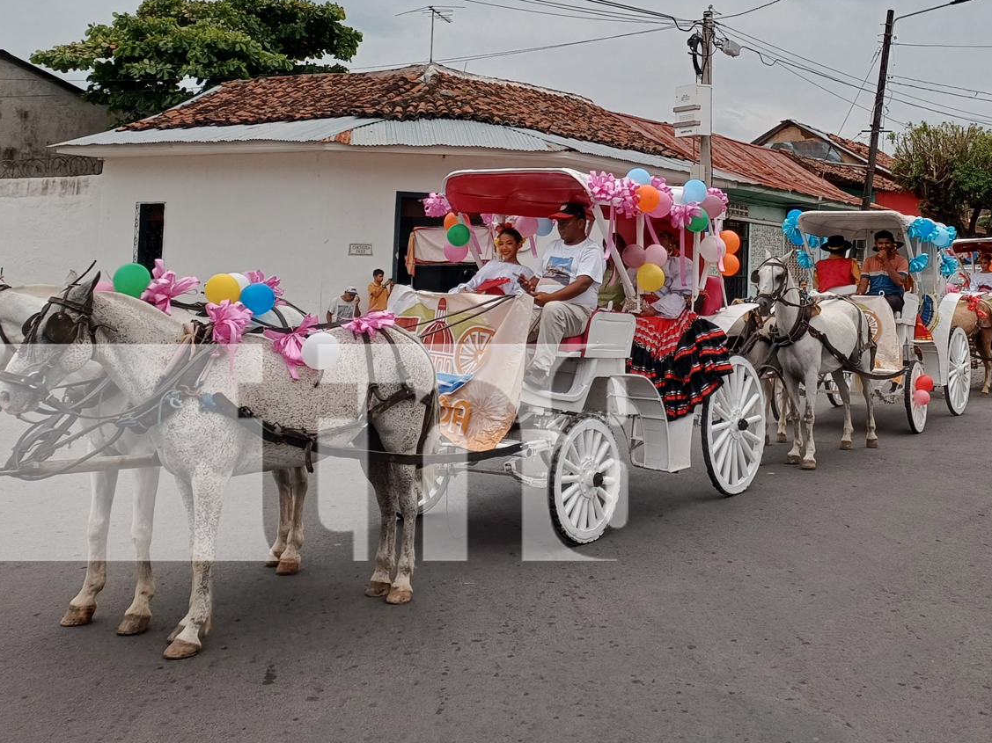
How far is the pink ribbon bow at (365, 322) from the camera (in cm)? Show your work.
Endpoints: (349, 330), (392, 312)
True size ≈ 22.7 cm
Size in pixels = √((392 − 349)² + (330 − 312)²) = 47 px
Focal length ≈ 920 px
Depth = focal length × true size / size in pixels = 920 × 22.7 / 47 = 444.3 cm
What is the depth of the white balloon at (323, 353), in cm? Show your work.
Endpoints: (321, 331), (321, 371)
True size ≈ 17.4 cm
Size in pixels = 371 − 331 = 40 px
Depth = focal length × true size / size in pixels = 920 × 17.4 / 40 = 400.2 cm
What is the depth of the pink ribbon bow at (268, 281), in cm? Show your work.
Endpoints: (245, 271), (283, 295)
True size ≈ 21.5 cm
Size in pixels = √((283 − 245)² + (295 − 271)²) = 45 px
Depth = focal length × true size / size in pixels = 920 × 21.5 / 45 = 439.6 cm
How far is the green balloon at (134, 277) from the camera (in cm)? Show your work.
Endpoints: (112, 280), (151, 280)
True size ≈ 16.5 cm
Size in pixels = 151 − 112 = 39 px
Depth = focal length × true size / size in pixels = 920 × 16.5 / 39 = 389.2 cm
